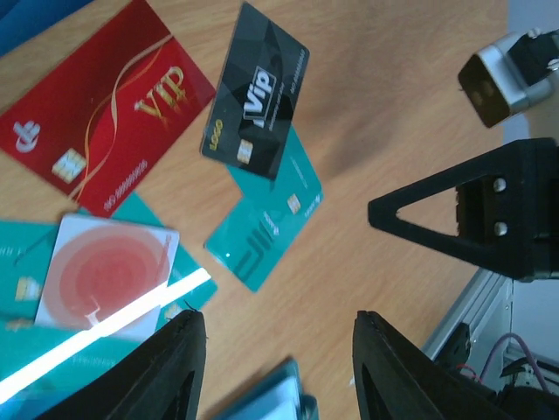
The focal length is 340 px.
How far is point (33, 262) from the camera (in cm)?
13.8
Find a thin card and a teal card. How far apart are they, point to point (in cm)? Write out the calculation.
Thin card: at (245, 133), depth ≈ 19.5 cm
Teal card: at (253, 238), depth ≈ 21.2 cm
Difference across the image ≈ 6.1 cm
Depth difference = 21.2 - 19.5 = 1.7 cm
Distance = √(difference across the image² + depth difference²) = √(6.1² + 1.7²) = 6.3 cm
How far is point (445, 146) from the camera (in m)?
0.365
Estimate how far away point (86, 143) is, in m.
0.143
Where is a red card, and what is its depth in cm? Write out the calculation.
Location: (96, 124)
Edge pixels: (42, 177), (183, 50)
Apparent span = √((183 - 42)² + (177 - 50)²) = 190 px
True span ≈ 8.5 cm
Depth = focal length · true span / apparent span = 340 · 8.5 / 190 = 15.2 cm
